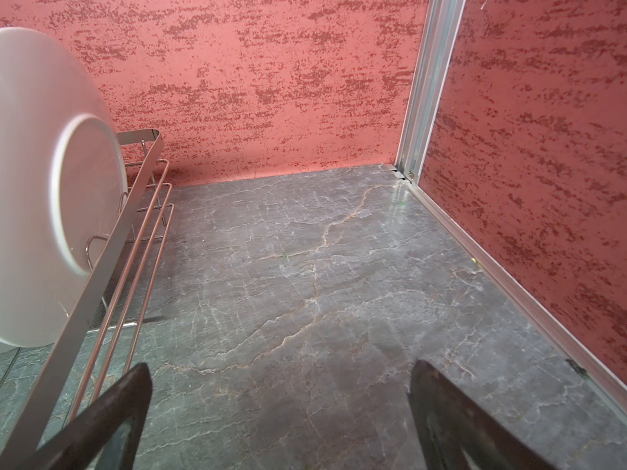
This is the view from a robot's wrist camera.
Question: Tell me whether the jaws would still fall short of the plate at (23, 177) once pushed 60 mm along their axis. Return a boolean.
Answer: True

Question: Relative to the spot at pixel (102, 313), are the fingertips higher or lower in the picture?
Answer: The fingertips are lower in the picture.

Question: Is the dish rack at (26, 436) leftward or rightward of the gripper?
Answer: Looks like left.

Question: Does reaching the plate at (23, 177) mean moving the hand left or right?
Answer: Left.

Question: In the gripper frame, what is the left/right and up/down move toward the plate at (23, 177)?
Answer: You'd move 128 mm to the left and 49 mm up.

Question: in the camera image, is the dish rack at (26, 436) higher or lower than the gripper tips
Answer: In the camera image, the dish rack at (26, 436) appears lower than the gripper tips.

